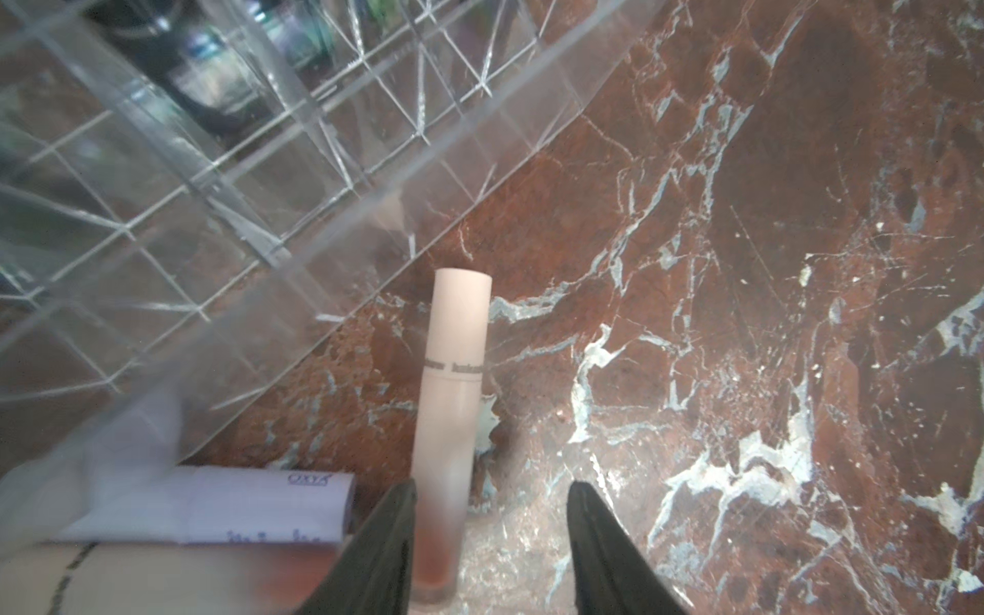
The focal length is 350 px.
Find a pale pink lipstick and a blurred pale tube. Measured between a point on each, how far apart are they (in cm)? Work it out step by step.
Pale pink lipstick: pixel (452, 384), depth ≈ 10.3 cm
Blurred pale tube: pixel (159, 579), depth ≈ 8.6 cm
Difference across the image ≈ 8.3 cm
Depth difference = 10.3 - 8.6 = 1.7 cm
Straight-line distance = √(difference across the image² + depth difference²) = √(8.3² + 1.7²) = 8.5 cm
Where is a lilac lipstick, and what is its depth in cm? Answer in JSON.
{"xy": [255, 504], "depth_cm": 9.0}
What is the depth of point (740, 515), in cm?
13.9
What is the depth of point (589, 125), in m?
0.136
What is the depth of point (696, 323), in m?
0.140
